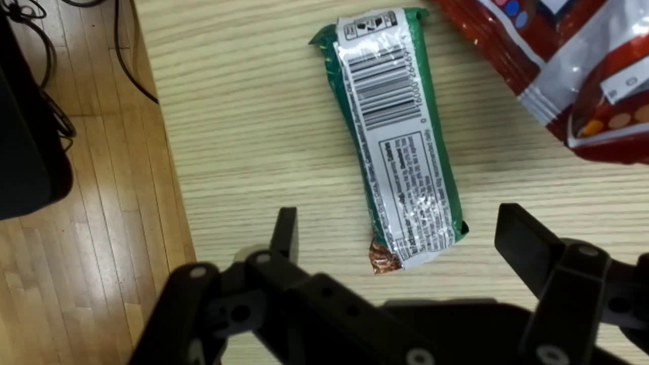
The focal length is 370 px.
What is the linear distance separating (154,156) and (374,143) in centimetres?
98.4

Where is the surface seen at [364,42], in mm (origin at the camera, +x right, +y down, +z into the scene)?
(16, -58, 157)

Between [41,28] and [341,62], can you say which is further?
[41,28]

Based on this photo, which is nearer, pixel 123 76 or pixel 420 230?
pixel 420 230

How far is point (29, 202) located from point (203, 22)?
5.09 inches

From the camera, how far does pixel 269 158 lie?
0.660 feet

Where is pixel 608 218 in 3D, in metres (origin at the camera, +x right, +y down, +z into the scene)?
(0.141, 0.020, 0.185)

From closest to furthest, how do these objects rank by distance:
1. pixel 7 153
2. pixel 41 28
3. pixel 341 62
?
pixel 341 62 → pixel 7 153 → pixel 41 28

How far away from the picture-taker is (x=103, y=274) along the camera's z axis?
116.2cm

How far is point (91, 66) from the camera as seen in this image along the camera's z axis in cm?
96.7

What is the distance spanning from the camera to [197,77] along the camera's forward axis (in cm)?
19.4

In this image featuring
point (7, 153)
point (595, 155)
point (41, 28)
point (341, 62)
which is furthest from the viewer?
point (41, 28)

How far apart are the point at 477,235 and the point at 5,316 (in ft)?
5.437

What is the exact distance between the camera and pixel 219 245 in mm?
220

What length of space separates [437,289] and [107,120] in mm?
1057

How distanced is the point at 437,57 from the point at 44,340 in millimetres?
1627

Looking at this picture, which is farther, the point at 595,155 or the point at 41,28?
the point at 41,28

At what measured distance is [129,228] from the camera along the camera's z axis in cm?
109.8

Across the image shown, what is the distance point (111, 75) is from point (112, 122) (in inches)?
4.92

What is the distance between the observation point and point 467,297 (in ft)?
0.680

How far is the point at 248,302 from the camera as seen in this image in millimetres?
107

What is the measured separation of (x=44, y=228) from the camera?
1.145m

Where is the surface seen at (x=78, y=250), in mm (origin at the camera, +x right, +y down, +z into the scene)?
(-775, 225, 1149)
